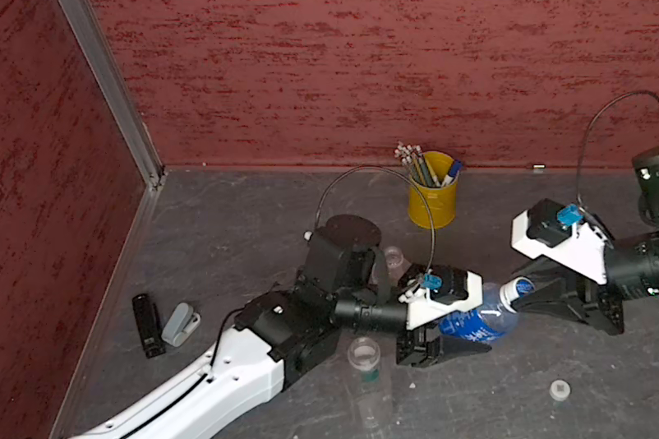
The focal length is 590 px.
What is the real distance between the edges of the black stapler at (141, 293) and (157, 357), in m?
0.112
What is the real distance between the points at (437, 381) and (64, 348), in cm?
61.0
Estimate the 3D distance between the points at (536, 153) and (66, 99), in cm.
86.8
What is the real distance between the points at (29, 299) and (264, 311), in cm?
51.9
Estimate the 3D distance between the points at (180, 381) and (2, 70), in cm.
59.9
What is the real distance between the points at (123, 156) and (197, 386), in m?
0.833
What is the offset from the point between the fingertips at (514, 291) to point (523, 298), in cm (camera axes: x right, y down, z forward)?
0.4, 0.4, -2.9
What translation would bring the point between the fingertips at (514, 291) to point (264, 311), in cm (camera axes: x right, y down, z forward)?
-24.7, 1.3, -5.1
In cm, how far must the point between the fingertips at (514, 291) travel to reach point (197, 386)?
31.8
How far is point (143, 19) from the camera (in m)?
1.010
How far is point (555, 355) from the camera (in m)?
0.977
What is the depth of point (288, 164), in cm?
125.8
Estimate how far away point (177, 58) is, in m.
1.061
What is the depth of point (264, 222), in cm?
115.1
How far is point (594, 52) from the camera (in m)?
1.053
